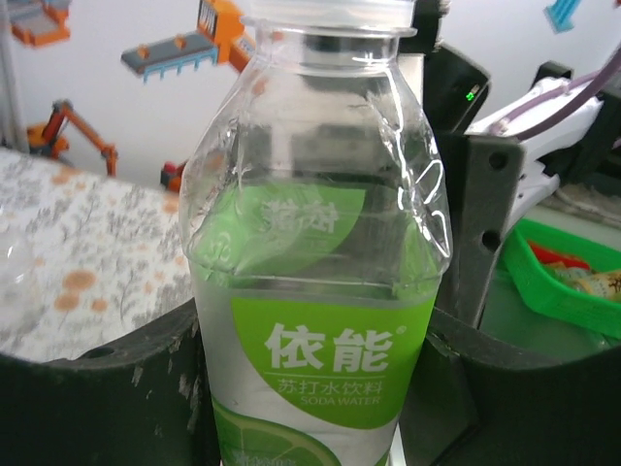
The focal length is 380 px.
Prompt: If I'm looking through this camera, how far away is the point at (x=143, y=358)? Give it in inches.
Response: 2.7 in

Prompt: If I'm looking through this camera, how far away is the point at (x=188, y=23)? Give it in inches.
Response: 24.7 in

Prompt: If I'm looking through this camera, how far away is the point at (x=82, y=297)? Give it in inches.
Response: 20.0 in

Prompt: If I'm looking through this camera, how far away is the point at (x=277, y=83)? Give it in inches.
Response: 3.2 in

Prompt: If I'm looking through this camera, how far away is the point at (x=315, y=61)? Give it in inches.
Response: 3.1 in

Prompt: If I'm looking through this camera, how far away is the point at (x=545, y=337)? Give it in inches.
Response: 28.8 in

